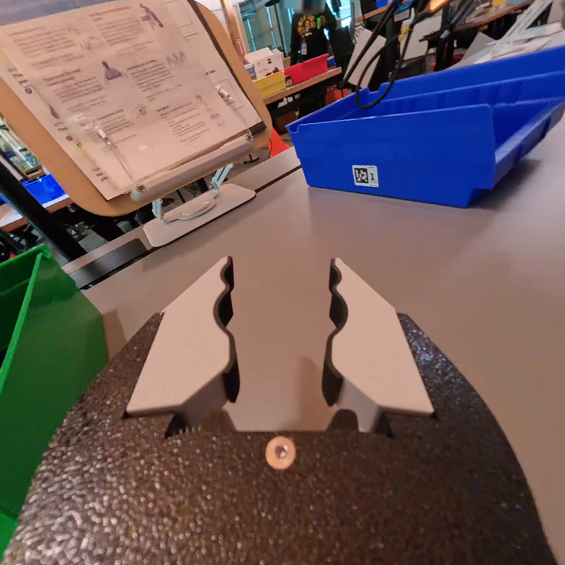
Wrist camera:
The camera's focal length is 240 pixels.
Q: Tell me the distance between the camera and the grey table at pixel (401, 261).
A: 24.5 centimeters.
Q: Tell me the distance between the camera and the blue bin at pixel (433, 145).
A: 25.8 centimeters.
Q: Tell me the distance between the camera and the printed sheet at pixel (123, 97).
A: 34.4 centimeters.
